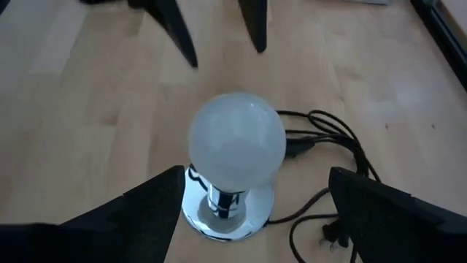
Query: lateral/vertical alignment correction for the white frosted lightbulb at 237,131
Result: Left by 0.9 centimetres, up by 1.1 centimetres
Query: What is the projected distance from the fingertips to the white frosted lightbulb at 237,131 along the approach direction?
Result: ~2.5 centimetres
